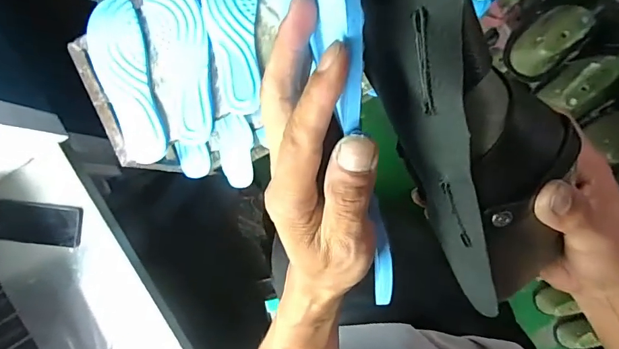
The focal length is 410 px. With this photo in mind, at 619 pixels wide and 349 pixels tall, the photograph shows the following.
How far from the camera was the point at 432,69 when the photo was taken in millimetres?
192

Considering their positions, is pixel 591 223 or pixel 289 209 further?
pixel 591 223

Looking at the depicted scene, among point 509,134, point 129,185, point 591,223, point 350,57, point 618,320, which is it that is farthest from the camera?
point 129,185

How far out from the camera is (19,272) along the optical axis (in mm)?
760

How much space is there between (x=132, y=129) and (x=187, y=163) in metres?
0.20

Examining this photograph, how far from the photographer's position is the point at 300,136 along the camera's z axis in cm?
19.8

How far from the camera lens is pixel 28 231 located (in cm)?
75.6

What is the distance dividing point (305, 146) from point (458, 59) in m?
0.08

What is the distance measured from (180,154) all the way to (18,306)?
421 mm

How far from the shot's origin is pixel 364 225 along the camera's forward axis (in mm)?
228

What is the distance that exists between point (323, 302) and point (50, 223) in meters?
0.68

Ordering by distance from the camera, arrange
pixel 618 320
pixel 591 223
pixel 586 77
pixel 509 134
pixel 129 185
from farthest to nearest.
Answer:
pixel 129 185 → pixel 586 77 → pixel 618 320 → pixel 591 223 → pixel 509 134

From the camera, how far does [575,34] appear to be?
0.63 meters

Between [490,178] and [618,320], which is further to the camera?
[618,320]

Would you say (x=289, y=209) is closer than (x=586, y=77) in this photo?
Yes

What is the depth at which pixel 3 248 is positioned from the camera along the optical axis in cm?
75.5

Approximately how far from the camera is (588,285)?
30.0cm

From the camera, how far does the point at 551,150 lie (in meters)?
0.24

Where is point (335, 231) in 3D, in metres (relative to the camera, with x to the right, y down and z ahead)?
(0.014, 0.031, 0.227)

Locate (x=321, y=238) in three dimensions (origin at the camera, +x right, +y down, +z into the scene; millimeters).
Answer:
(7, 36, 233)

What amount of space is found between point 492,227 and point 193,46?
1.632 feet

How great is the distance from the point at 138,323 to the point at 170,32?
2.437 ft

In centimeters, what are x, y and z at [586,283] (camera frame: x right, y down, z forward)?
(19.7, 7.8, 30.1)
